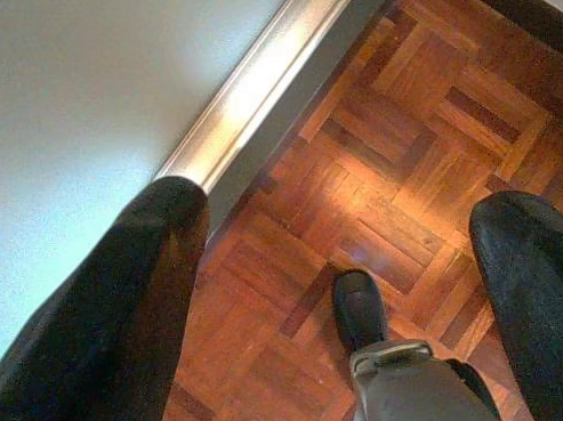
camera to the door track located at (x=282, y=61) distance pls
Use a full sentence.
Seen from the camera, the door track located at (x=282, y=61) lies at a depth of 58.8 cm.
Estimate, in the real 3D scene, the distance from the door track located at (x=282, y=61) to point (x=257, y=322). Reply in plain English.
Straight-line distance, the door track located at (x=282, y=61) to point (x=257, y=322): 36.6 cm.
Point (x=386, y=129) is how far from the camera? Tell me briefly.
Measured from the camera, point (x=386, y=129) is 68.7 cm away.
